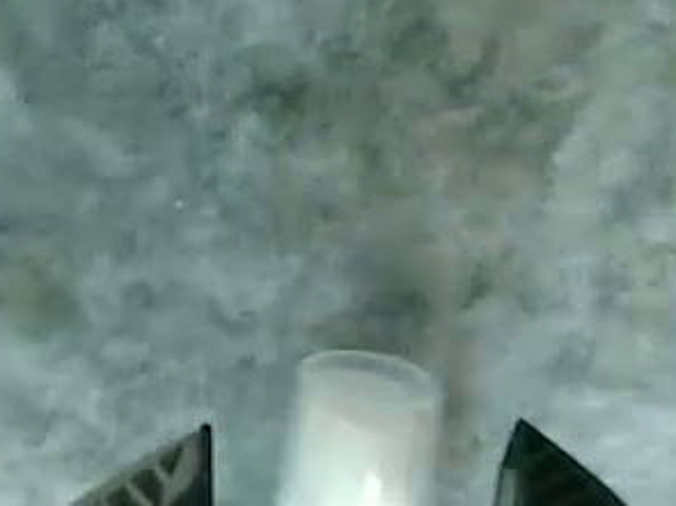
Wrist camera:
From this vantage point, how far off is the spot at x=241, y=5?
=> 120mm
Checking: how far is the spot at x=608, y=195 from my camera right now?
=> 130mm
Camera distance of the spot at x=489, y=488?
=> 143mm
What's the distance between the spot at x=489, y=488 and the spot at x=241, y=5?
=> 73mm
I'm wondering how far the spot at x=402, y=172 is from the spot at x=113, y=296.
=> 40mm
